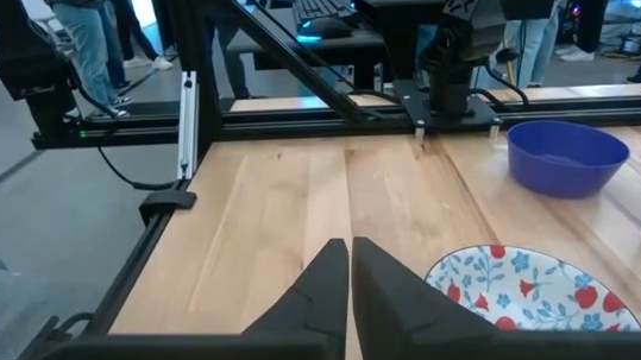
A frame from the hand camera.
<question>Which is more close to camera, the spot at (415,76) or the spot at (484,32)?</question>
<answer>The spot at (484,32)</answer>
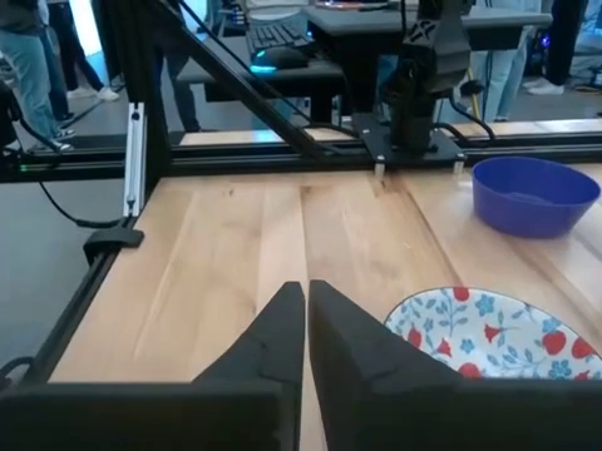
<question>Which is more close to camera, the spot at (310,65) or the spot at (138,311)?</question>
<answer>The spot at (138,311)</answer>
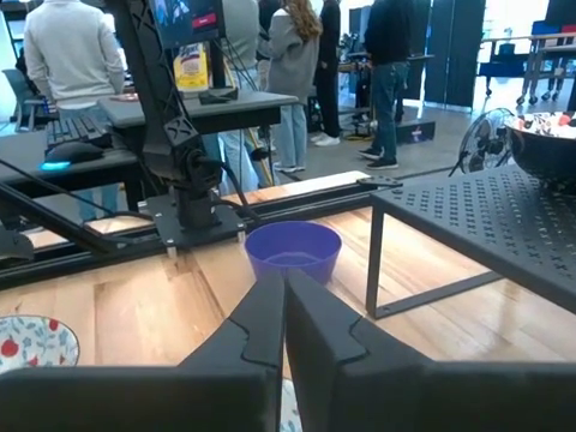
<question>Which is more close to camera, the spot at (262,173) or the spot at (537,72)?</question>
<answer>The spot at (262,173)</answer>
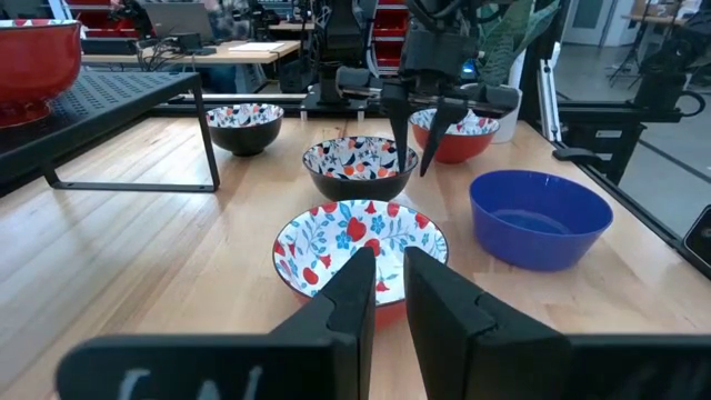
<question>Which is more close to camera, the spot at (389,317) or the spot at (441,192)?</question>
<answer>The spot at (389,317)</answer>
